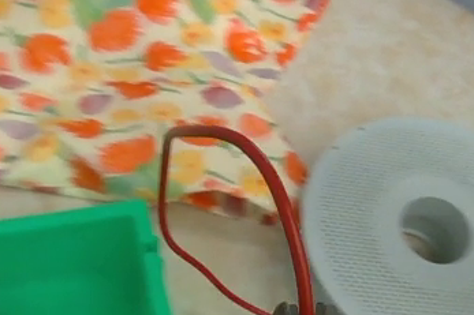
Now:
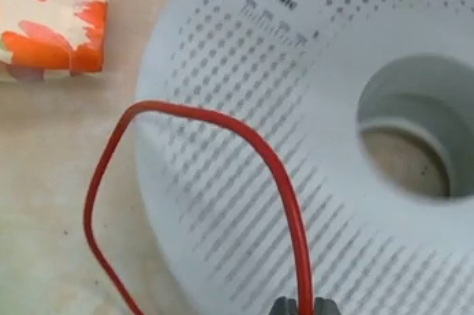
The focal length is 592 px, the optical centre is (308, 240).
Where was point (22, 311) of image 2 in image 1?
out of view
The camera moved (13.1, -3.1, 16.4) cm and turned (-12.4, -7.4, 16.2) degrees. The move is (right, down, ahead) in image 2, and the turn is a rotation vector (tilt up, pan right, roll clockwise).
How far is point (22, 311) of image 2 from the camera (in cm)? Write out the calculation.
Same point in image 1: out of view, so can't triangulate
Depth ≈ 26.6 cm
